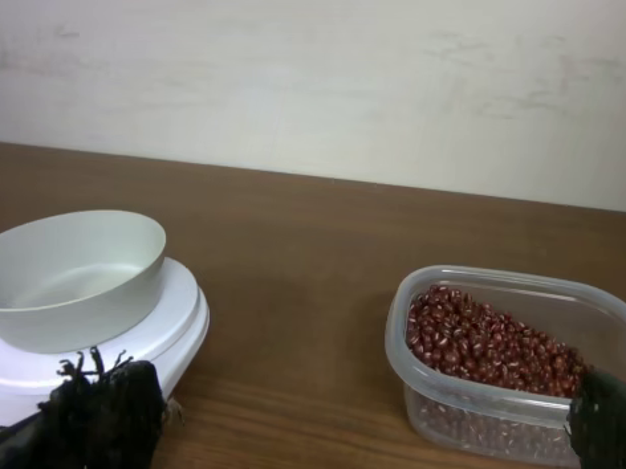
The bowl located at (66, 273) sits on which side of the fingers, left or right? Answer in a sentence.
The bowl located at (66, 273) is positioned to the gripper's left.

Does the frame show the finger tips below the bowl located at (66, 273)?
Yes.

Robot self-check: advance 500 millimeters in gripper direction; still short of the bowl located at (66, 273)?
No

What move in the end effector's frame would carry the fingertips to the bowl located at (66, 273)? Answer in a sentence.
In the gripper's frame, the offset from the fingertips to the bowl located at (66, 273) is 237 millimeters to the left, 96 millimeters down and 211 millimeters forward.

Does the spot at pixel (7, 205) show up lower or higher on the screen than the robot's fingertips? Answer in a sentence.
The spot at pixel (7, 205) is higher in the shot.

